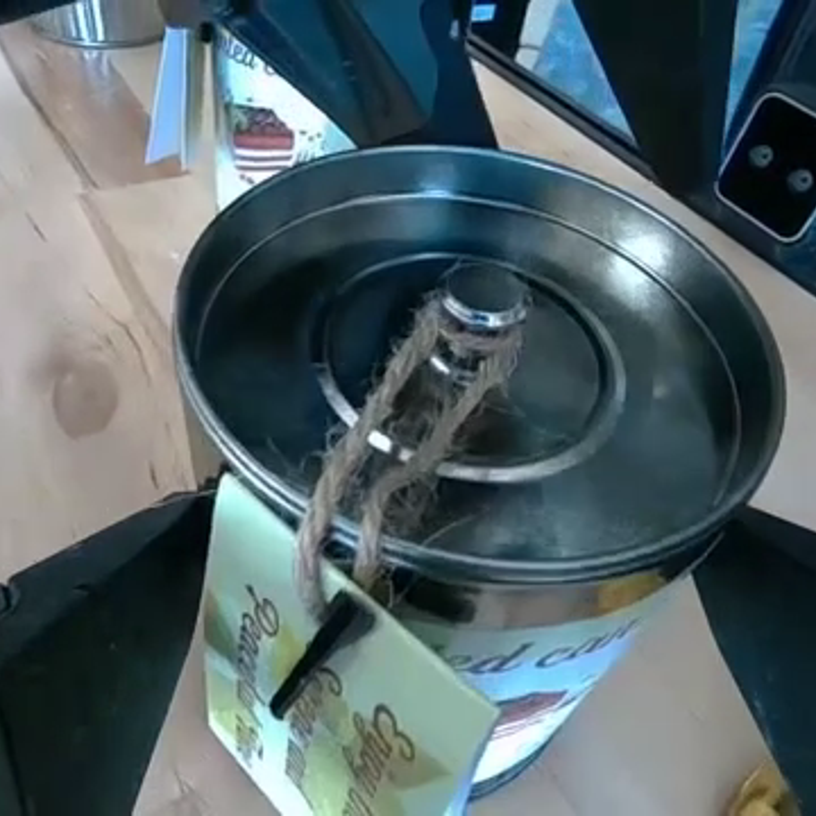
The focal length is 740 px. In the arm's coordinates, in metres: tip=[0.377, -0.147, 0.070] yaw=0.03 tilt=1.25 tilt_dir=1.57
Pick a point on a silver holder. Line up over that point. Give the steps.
Silver holder: pixel (483, 431)
Going straight down, the gripper lands at: (453, 542)
Gap right in the image ~ 0.000 m
Gap up in the image ~ -0.004 m
Image right, in the arm's axes = (cos(yaw), sin(yaw)) = (cos(0.03), sin(0.03)) = (1.000, 0.030)
Image up, in the arm's axes = (-sin(yaw), cos(yaw)) = (-0.030, 1.000)
Move = gap right * image right + gap up * image up = 0.000 * (1.000, 0.030) + (-0.004) * (-0.030, 1.000) = (0.000, -0.004) m
New position = tip + move = (0.377, -0.147) + (0.000, -0.004) = (0.377, -0.151) m
Length of the move = sqrt(0.000**2 + (-0.004)**2) = 0.004 m
Lined up before the move (within 0.02 m)? 0.004 < 0.02, so yes
